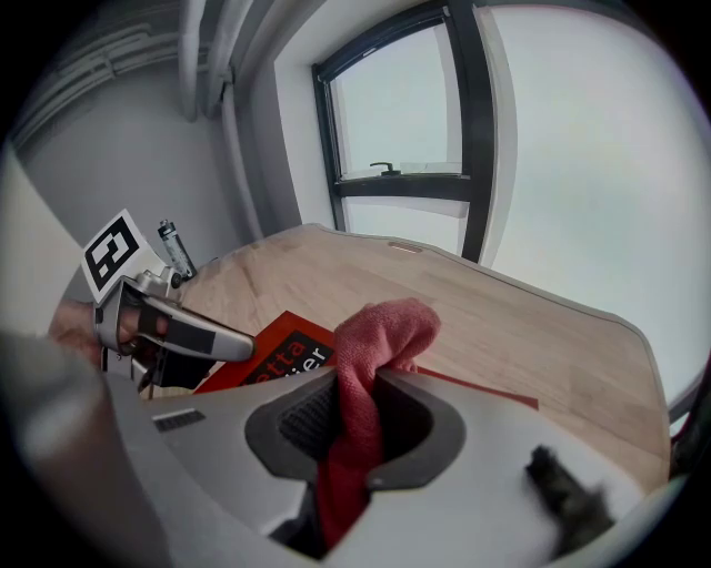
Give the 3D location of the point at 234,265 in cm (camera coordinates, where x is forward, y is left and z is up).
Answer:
(53.0, 46.0, 6.5)

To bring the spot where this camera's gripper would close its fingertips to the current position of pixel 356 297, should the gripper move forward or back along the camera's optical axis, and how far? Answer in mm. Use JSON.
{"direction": "forward", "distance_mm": 196}

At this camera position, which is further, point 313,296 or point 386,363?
point 313,296

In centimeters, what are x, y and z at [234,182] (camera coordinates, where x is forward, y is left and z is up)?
(110.4, 106.9, 86.2)

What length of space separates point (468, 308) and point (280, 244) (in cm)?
68.3

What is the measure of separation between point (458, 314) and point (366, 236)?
0.43m

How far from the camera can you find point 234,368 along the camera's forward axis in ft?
0.41

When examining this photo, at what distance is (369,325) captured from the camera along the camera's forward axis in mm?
100

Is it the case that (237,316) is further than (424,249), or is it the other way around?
(424,249)

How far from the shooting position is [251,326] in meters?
0.26

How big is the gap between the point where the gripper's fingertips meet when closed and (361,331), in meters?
0.03

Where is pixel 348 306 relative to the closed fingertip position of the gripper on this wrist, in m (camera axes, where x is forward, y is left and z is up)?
(0.177, 0.014, 0.013)

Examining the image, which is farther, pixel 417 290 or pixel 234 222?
pixel 234 222

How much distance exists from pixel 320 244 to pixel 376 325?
52.3 centimetres

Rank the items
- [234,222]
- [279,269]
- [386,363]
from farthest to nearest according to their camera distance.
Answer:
[234,222], [279,269], [386,363]

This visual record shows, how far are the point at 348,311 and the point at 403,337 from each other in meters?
0.18

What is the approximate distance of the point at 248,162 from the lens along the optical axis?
109.5 cm

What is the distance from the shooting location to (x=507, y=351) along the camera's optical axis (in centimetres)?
17.0

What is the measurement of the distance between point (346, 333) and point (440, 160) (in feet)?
2.77

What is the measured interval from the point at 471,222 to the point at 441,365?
0.60 m

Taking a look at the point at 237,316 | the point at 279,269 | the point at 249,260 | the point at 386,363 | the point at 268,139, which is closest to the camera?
the point at 386,363

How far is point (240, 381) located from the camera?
115 millimetres

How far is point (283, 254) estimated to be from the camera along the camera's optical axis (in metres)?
0.54

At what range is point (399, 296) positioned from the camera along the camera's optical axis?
290 mm

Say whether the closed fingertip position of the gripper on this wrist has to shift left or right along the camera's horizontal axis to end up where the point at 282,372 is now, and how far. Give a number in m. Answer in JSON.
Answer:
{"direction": "left", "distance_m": 0.058}

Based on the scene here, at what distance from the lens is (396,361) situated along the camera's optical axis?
10.1 cm

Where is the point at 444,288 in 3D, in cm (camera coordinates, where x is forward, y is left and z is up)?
(29.3, -15.8, -1.1)
